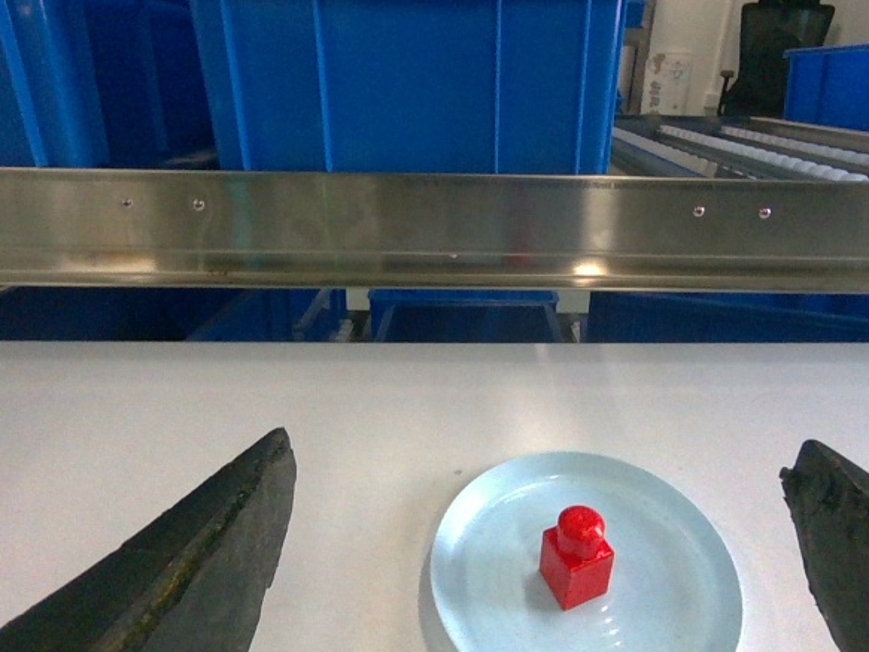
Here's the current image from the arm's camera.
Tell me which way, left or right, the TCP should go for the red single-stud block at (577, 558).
right
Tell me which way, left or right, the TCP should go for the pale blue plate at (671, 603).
right
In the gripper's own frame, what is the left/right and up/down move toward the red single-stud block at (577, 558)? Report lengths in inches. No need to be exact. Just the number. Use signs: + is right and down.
(2, 8)
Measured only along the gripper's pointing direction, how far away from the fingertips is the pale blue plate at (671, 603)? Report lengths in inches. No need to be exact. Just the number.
5
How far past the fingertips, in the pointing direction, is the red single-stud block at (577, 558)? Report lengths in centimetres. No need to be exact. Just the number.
14
